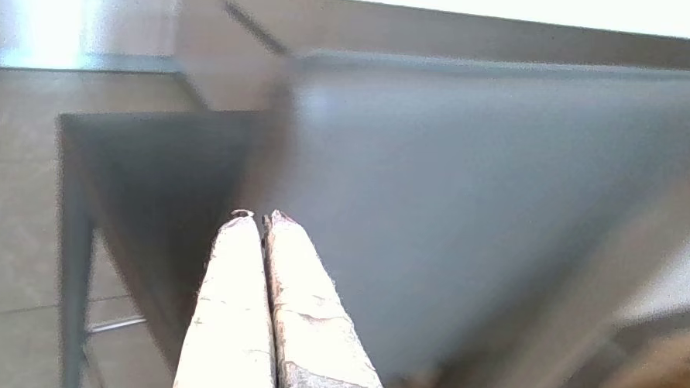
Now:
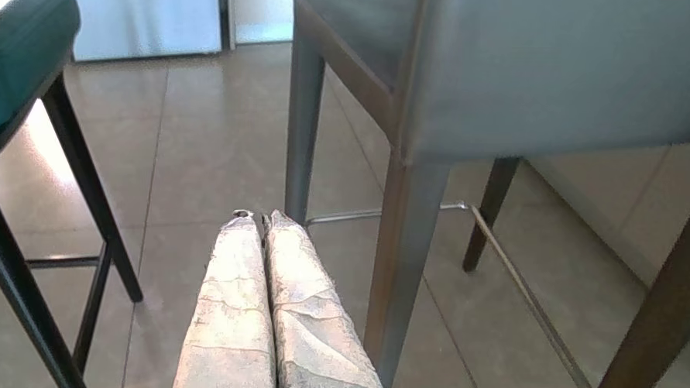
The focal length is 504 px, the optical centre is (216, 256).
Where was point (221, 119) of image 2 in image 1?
out of view
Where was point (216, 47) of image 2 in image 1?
out of view
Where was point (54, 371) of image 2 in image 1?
out of view
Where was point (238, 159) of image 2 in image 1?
[5, 226]
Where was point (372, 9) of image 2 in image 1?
[155, 176]
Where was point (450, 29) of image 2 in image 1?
hidden
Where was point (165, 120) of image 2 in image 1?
out of view
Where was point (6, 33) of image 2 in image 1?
out of view
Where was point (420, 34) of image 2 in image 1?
hidden
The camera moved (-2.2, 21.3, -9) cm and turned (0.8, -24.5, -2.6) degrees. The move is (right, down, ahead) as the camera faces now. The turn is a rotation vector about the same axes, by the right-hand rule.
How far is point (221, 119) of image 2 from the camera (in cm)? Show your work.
In image 1: out of view, so can't triangulate
Depth ≈ 165.0 cm
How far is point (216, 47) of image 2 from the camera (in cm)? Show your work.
In image 1: out of view, so can't triangulate
Depth ≈ 204.8 cm
